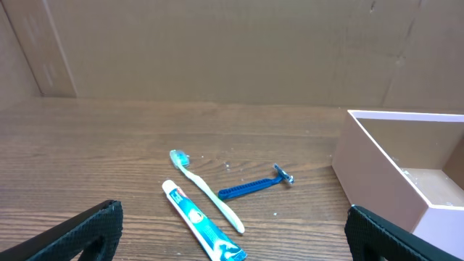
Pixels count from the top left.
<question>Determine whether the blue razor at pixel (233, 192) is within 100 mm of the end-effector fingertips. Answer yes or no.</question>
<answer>No</answer>
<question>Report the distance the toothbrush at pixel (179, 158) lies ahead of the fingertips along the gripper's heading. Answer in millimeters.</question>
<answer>254 mm</answer>
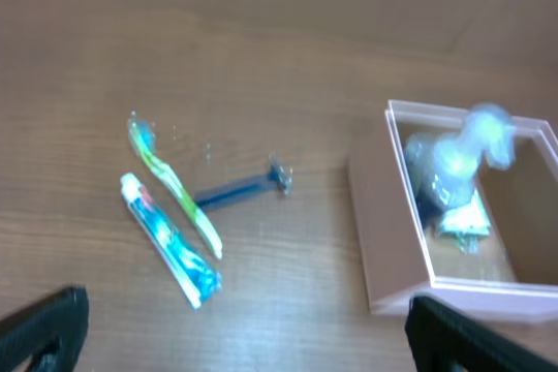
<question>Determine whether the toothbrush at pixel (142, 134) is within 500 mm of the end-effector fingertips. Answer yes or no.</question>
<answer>Yes</answer>
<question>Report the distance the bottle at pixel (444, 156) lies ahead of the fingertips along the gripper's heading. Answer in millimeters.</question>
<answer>195 mm</answer>
